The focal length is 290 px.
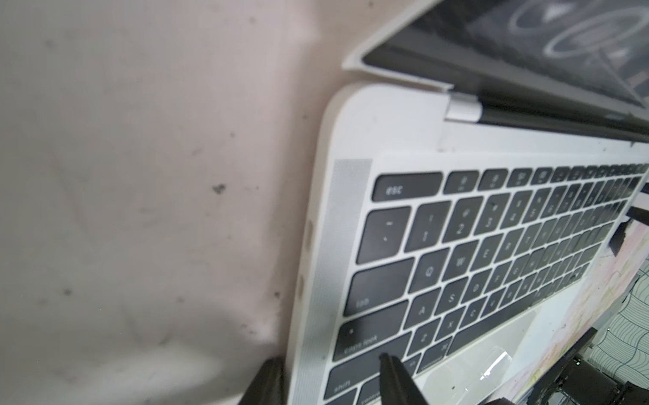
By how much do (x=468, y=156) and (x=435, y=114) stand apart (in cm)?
2.2

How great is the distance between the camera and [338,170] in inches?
2.37

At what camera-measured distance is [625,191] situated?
0.659ft

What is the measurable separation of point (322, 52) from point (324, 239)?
0.036 meters

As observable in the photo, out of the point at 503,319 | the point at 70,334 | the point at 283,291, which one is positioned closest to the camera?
the point at 70,334

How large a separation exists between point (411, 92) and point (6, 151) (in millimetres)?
67

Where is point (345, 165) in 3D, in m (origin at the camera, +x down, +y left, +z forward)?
(-0.007, -0.004, 0.061)

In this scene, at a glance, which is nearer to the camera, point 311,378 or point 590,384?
point 311,378

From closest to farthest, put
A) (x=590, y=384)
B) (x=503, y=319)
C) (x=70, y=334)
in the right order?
1. (x=70, y=334)
2. (x=503, y=319)
3. (x=590, y=384)

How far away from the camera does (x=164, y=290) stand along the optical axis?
0.061 meters

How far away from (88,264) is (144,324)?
0.056 ft

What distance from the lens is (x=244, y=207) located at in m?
0.062

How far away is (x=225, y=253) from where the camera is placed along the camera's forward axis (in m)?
0.064

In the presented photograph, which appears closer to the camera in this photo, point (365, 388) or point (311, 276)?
point (311, 276)

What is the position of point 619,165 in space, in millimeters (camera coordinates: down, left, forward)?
(-20, -172, 166)

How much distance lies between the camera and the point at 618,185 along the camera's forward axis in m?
0.185

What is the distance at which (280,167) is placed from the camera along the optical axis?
61 millimetres

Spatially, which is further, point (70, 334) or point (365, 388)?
point (365, 388)

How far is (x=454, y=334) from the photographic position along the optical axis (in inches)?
5.48

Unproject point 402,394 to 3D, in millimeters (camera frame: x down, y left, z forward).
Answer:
(48, -21, 75)

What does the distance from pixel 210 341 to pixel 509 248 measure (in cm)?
12.8

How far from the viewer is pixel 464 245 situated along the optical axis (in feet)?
0.343

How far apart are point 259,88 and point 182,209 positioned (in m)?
0.026
